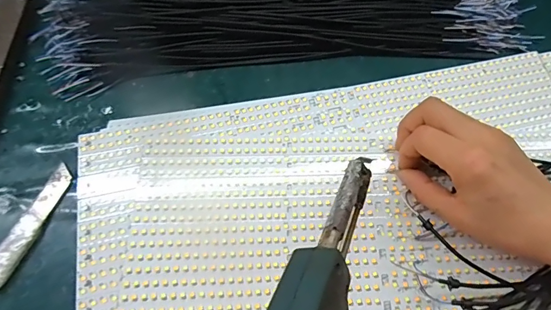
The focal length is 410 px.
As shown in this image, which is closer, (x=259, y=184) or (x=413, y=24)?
(x=259, y=184)

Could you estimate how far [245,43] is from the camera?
0.405 metres

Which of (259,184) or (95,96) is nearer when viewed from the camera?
(259,184)

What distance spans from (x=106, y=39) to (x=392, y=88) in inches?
10.70

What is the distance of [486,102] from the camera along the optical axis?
13.55 inches

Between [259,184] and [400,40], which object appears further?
[400,40]

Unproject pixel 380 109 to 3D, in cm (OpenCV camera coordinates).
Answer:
(9.4, -4.1, 34.9)

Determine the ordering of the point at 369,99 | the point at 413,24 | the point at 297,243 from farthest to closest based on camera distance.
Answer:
1. the point at 413,24
2. the point at 369,99
3. the point at 297,243

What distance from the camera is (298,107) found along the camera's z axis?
0.355 m

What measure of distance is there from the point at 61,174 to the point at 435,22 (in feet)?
1.257

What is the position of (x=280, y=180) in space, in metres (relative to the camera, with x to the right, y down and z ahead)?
(0.005, 0.019, 0.333)

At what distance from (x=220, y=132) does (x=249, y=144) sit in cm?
2.8

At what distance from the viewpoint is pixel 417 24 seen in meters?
0.393

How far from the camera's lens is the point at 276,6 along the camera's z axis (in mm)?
391

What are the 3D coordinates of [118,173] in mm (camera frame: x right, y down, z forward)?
(-121, 13, 341)

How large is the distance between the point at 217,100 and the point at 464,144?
0.775 feet

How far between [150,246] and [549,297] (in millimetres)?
292

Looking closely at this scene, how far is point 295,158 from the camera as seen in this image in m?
0.338

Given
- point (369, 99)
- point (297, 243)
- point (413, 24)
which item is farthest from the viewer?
point (413, 24)

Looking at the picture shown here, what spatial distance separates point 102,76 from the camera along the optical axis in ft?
1.354

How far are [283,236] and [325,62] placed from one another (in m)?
0.189

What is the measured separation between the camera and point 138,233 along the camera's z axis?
32.6 cm

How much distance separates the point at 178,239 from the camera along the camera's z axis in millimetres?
323
